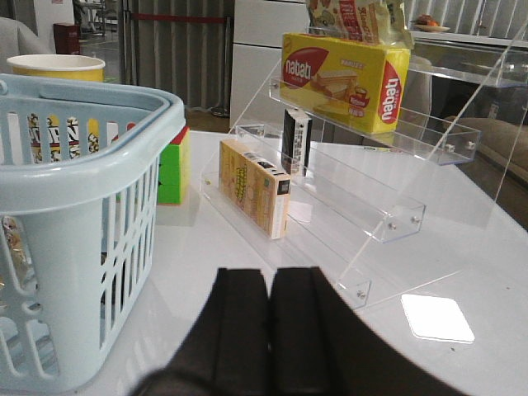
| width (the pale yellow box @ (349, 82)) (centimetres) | 9.2 |
